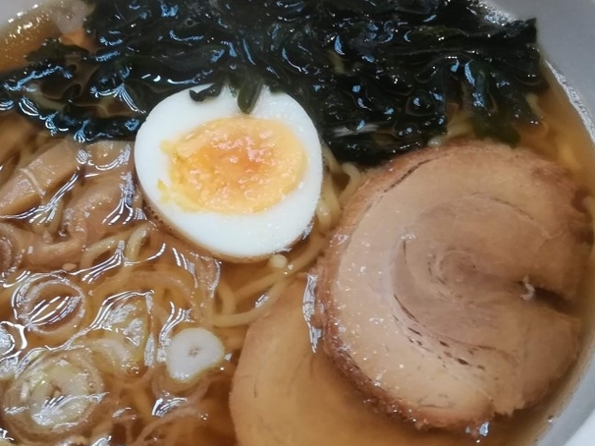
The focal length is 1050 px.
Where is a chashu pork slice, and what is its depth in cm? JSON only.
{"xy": [456, 284], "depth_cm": 25.0}
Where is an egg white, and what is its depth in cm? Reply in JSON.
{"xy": [228, 225], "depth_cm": 26.8}
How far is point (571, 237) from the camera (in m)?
0.253
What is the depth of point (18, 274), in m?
0.268
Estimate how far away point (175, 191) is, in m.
0.272
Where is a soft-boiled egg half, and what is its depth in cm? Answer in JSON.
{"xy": [230, 171], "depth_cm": 27.3}
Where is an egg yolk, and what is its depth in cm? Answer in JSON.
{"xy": [235, 165], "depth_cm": 27.4}
